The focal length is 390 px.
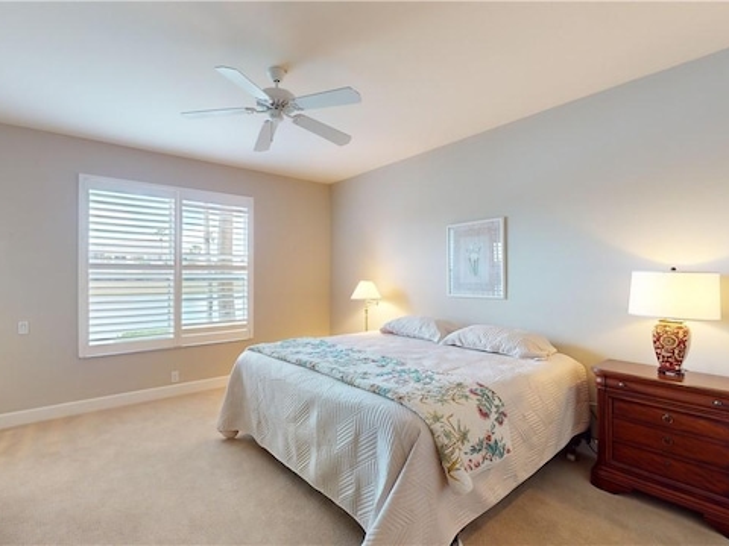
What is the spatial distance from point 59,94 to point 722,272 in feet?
15.1

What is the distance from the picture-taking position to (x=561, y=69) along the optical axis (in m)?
2.70

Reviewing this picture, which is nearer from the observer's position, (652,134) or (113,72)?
(113,72)

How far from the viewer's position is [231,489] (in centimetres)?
236

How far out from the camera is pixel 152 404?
377 centimetres

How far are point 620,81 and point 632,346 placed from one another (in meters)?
1.86

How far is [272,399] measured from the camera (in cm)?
261

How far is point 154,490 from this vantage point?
229 cm

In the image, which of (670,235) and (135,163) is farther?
(135,163)

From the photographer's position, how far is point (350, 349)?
124 inches

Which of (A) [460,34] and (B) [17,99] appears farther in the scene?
(B) [17,99]

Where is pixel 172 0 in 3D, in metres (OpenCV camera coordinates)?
(-0.95, -1.34, 1.81)

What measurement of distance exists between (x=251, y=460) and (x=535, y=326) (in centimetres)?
252

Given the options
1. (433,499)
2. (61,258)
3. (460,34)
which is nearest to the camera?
(433,499)

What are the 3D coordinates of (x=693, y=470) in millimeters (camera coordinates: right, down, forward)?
(1781, 1090, 2358)

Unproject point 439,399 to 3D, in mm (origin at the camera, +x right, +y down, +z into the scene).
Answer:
(368, 647, 2037)

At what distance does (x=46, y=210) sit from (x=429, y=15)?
3.57 m

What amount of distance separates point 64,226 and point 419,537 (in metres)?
3.85

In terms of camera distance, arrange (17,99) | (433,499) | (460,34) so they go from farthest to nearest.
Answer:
1. (17,99)
2. (460,34)
3. (433,499)

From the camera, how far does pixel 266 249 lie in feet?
15.9

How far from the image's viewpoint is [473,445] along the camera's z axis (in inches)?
77.9

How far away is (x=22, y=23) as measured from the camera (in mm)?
1873

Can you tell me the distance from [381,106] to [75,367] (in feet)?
12.1
